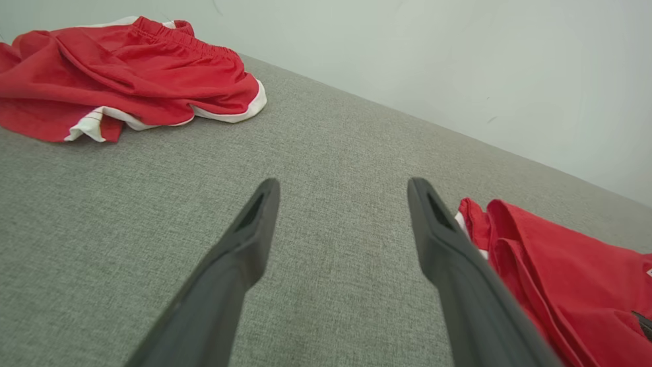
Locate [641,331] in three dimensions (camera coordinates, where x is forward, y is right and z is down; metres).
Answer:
(0.171, 0.175, 0.083)

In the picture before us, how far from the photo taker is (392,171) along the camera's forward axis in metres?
0.284

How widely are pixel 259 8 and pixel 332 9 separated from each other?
128 mm

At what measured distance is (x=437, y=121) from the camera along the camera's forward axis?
0.618 meters

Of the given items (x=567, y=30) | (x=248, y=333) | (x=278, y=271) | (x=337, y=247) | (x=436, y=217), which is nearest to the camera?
(x=436, y=217)

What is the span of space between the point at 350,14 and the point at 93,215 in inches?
19.41

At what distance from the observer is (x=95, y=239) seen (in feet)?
0.559

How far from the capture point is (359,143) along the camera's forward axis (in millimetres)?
305

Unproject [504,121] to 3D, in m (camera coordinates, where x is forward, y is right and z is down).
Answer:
(0.606, 0.346, -0.120)

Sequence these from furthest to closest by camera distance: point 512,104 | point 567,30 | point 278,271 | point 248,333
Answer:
point 512,104, point 567,30, point 278,271, point 248,333

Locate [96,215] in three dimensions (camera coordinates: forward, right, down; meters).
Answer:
(0.179, -0.126, 0.017)

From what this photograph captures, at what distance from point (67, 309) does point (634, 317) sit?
0.293 meters

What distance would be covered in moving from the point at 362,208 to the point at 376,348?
9.3 centimetres

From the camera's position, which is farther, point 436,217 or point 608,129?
point 608,129

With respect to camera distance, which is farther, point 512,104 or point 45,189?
point 512,104

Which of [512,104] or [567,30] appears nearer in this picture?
[567,30]

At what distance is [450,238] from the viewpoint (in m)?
0.078

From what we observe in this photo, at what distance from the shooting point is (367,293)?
0.191 meters

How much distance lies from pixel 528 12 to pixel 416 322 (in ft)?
1.819

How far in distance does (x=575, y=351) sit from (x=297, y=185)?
0.612 ft

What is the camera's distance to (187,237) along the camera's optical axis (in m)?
0.185

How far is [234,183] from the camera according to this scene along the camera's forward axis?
0.722ft

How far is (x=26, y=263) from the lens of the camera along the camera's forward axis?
155 mm
